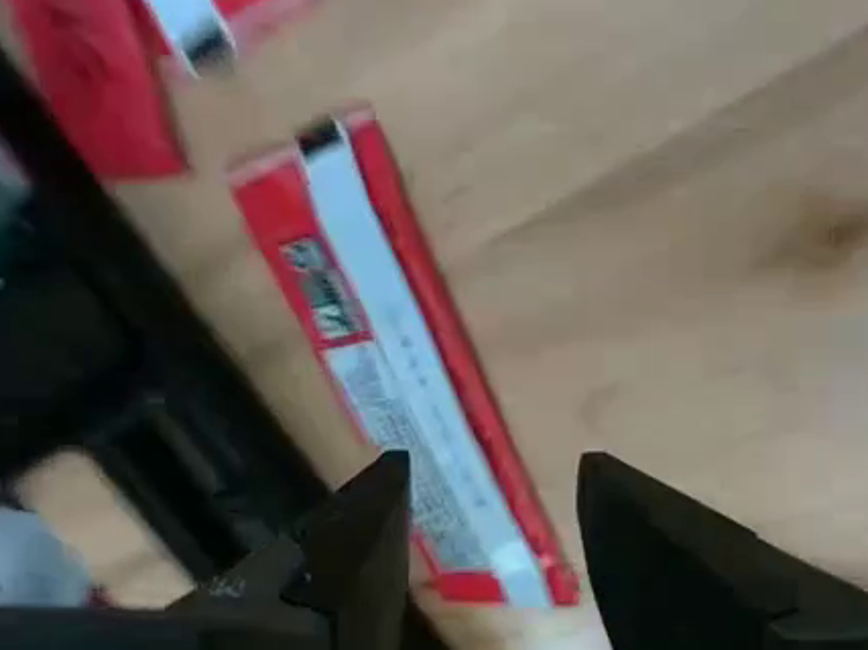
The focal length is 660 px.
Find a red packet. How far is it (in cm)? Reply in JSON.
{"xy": [316, 191], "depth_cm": 15.6}
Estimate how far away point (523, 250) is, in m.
0.143
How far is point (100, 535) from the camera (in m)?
0.278
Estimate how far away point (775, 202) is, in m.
0.118
